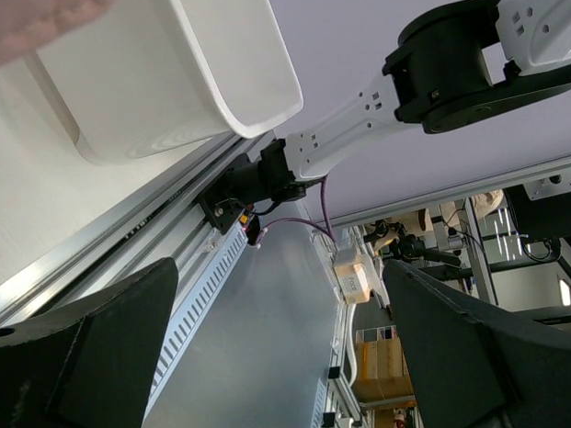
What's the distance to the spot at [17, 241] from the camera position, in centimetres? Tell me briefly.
Measured from the camera, the spot at [17, 241] is 26.9 cm away.

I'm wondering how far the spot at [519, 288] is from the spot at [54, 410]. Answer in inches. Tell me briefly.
The spot at [519, 288] lies at a distance from the spot at [54, 410] of about 229.7 in.

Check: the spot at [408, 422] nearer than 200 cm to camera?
No.

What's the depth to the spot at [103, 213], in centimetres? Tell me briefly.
Measured from the camera, the spot at [103, 213] is 34.8 cm away.

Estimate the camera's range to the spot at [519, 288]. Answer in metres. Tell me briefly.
In camera coordinates, the spot at [519, 288] has a depth of 4.820 m.

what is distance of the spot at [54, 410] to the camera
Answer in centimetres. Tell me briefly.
The spot at [54, 410] sits 6.9 cm from the camera.

